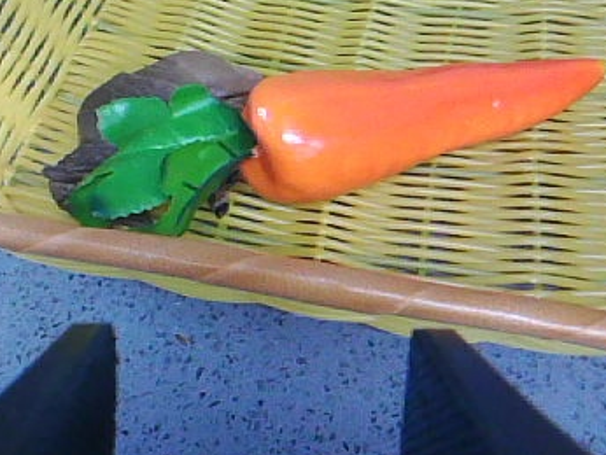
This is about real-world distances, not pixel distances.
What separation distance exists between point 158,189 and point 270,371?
0.069 metres

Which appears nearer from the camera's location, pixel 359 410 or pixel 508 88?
pixel 359 410

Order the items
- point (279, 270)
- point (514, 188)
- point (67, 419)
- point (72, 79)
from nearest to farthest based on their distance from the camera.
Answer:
point (67, 419), point (279, 270), point (514, 188), point (72, 79)

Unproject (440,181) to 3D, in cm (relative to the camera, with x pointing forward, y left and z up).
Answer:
(29.6, -4.7, 1.6)

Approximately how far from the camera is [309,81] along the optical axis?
0.272m

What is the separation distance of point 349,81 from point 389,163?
1.17 inches

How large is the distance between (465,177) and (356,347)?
0.070 metres

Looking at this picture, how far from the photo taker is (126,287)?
0.954ft

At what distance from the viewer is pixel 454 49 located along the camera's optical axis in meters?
0.339

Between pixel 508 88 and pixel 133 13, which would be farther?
pixel 133 13

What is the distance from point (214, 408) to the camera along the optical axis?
26.7 centimetres

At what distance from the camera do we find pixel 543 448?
87 mm

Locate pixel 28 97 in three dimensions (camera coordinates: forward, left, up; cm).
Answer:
(30.6, 9.9, 4.7)

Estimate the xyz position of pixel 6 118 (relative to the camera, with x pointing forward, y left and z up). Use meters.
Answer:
(0.295, 0.103, 0.038)

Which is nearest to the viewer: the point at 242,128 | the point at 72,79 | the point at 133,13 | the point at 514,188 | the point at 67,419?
the point at 67,419

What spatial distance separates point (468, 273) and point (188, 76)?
0.374ft

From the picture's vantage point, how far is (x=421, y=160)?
0.290 metres

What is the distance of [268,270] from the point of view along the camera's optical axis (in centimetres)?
20.5

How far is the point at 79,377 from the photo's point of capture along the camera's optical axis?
9.6 centimetres

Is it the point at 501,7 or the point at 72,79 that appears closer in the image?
the point at 72,79

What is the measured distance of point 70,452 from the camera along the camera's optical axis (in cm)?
8.1

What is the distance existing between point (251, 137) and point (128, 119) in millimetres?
39

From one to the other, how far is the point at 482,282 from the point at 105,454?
20.7 cm
